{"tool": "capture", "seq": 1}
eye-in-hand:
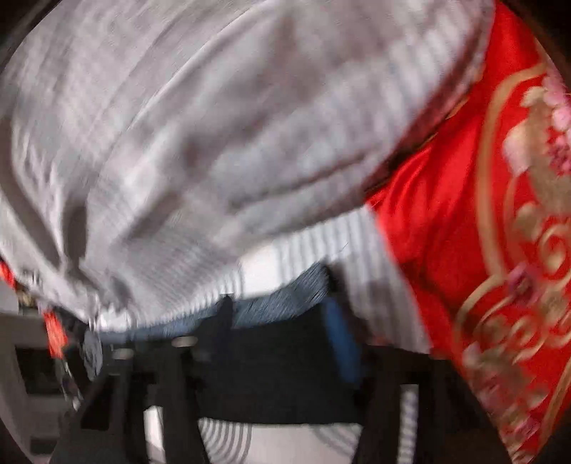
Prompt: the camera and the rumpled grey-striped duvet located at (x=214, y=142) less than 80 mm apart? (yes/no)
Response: no

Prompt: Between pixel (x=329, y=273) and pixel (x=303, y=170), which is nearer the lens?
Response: pixel (x=303, y=170)

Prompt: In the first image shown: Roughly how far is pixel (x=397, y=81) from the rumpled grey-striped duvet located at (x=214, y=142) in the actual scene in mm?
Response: 147 mm

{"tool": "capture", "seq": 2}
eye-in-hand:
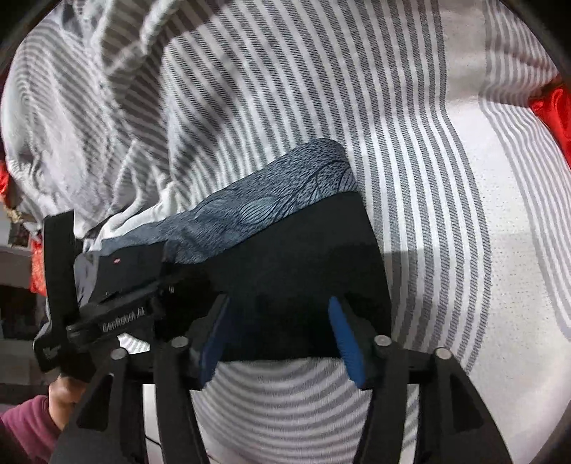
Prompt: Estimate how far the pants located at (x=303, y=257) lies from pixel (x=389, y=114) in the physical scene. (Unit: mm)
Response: 162 mm

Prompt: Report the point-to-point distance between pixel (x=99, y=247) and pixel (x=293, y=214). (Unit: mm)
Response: 672 mm

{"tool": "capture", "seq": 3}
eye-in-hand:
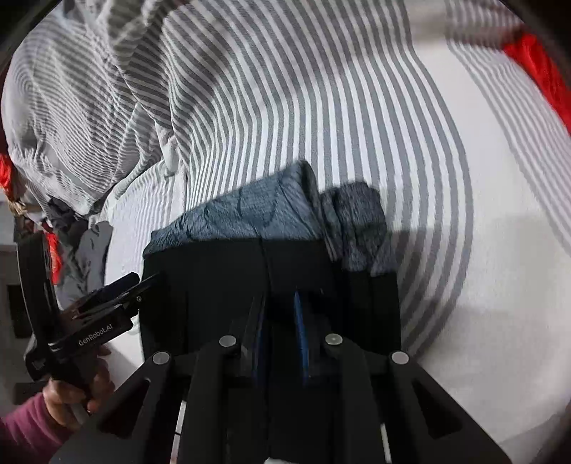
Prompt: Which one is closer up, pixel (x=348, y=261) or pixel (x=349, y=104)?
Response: pixel (x=348, y=261)

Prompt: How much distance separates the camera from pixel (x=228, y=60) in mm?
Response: 189 mm

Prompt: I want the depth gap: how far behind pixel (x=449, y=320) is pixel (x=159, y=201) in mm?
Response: 238 mm

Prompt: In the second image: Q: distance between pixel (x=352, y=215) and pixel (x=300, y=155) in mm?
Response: 64 mm

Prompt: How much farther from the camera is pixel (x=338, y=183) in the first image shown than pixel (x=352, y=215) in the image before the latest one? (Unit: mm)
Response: 51 mm

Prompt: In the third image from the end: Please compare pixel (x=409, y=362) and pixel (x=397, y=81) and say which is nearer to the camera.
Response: pixel (x=409, y=362)

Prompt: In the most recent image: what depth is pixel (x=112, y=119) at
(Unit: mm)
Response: 273 mm

